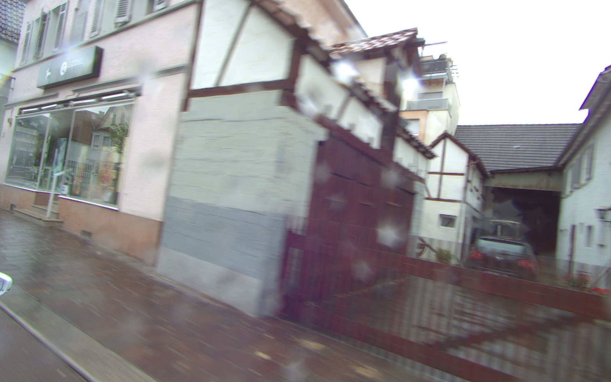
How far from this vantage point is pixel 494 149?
76.4 ft

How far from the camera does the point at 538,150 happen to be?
71.9 ft

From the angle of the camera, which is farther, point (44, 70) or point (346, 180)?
point (44, 70)

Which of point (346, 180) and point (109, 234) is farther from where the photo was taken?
point (109, 234)

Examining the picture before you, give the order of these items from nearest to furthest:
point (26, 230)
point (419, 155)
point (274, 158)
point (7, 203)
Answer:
point (274, 158), point (26, 230), point (419, 155), point (7, 203)

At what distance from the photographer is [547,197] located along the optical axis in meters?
18.8

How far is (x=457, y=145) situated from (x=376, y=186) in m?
9.70

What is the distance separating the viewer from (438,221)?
1457 cm

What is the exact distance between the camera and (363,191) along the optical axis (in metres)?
6.13

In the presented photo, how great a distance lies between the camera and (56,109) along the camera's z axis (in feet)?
28.5

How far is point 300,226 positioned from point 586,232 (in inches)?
445

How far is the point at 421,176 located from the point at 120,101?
7.80 m

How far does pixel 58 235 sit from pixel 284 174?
631 centimetres

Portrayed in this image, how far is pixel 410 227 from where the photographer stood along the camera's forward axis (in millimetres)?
8802

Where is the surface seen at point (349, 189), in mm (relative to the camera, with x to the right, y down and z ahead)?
(760, -173, 5646)

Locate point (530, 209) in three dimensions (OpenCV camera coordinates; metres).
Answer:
(13.70, 0.58, 19.21)

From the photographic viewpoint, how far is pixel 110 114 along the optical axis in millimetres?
7069

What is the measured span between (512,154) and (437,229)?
488 inches

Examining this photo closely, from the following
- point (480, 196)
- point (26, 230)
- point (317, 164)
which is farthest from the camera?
point (480, 196)

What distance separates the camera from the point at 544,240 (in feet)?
61.4

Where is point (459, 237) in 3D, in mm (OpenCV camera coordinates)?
(6749, 1631, 13891)

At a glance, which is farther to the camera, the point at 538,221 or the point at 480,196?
the point at 538,221

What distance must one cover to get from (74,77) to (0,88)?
8939mm
